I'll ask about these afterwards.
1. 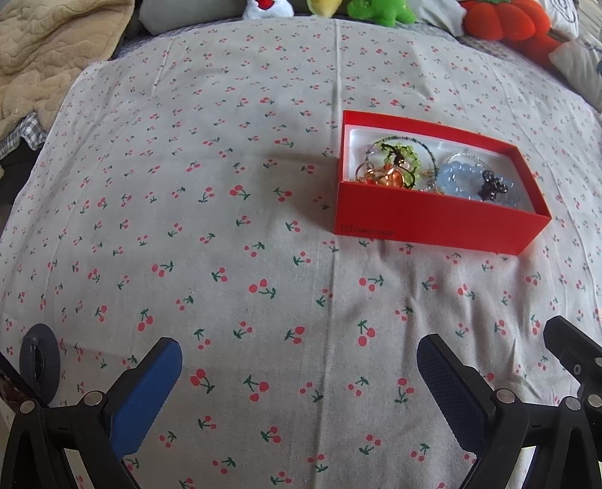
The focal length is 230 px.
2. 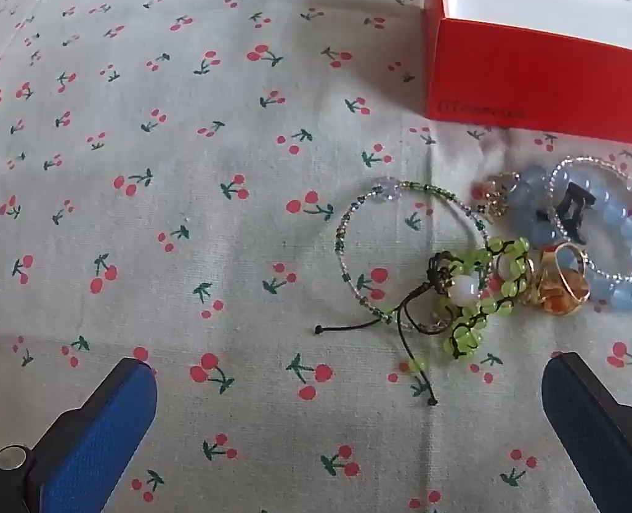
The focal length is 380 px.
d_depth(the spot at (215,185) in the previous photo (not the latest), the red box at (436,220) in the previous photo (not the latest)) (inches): 2.0
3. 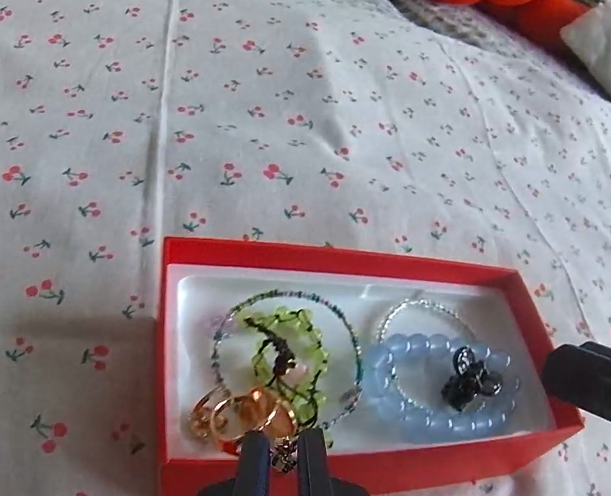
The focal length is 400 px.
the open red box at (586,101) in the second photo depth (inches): 6.6
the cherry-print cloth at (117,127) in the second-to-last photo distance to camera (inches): 8.1
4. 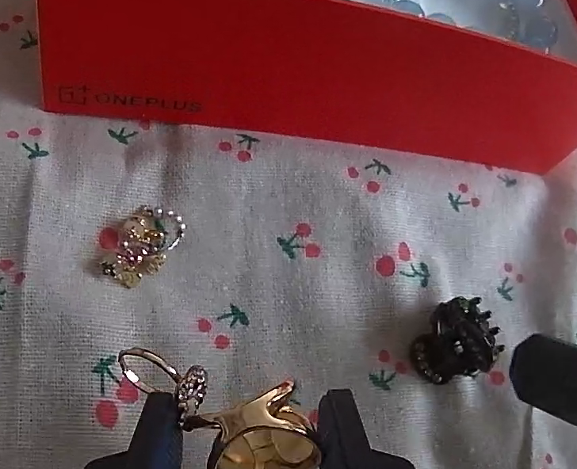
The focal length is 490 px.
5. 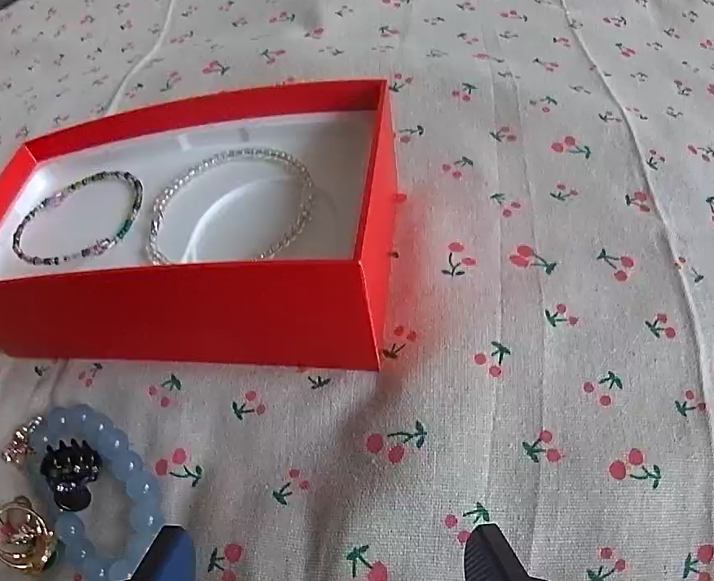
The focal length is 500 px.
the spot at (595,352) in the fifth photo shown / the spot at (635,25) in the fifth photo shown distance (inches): 11.0
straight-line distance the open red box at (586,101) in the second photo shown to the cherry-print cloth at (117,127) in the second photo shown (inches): 8.8
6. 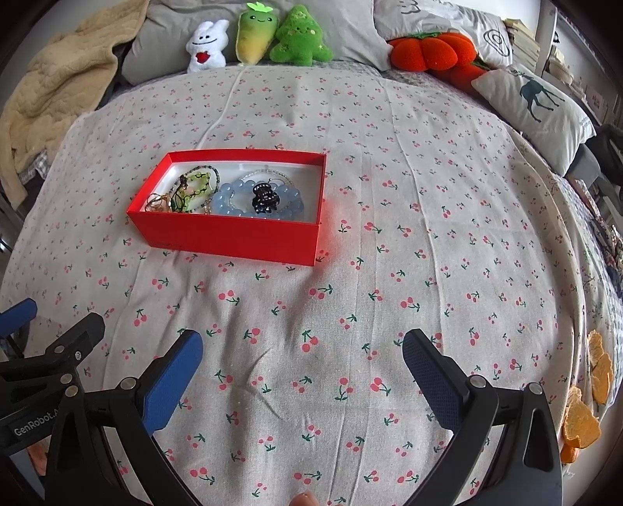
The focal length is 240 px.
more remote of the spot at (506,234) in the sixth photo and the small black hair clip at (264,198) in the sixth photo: spot at (506,234) in the sixth photo
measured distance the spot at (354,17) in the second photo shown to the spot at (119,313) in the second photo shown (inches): 7.5
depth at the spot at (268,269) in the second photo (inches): 6.8
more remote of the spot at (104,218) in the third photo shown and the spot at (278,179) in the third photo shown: spot at (278,179) in the third photo shown
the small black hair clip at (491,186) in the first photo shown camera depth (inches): 7.0
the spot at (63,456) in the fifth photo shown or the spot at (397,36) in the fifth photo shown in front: spot at (63,456) in the fifth photo shown
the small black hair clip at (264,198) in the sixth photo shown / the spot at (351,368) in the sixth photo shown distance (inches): 5.9
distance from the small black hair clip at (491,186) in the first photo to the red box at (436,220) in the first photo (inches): 2.5
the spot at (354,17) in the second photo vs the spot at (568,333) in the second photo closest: spot at (568,333) in the second photo
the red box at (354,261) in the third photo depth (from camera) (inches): 8.2
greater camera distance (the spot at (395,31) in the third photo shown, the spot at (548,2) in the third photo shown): spot at (548,2) in the third photo shown
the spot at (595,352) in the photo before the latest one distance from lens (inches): 6.2
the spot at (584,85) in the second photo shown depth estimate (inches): 6.3
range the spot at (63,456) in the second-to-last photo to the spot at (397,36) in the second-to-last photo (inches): 11.4
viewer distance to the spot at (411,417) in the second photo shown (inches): 5.6
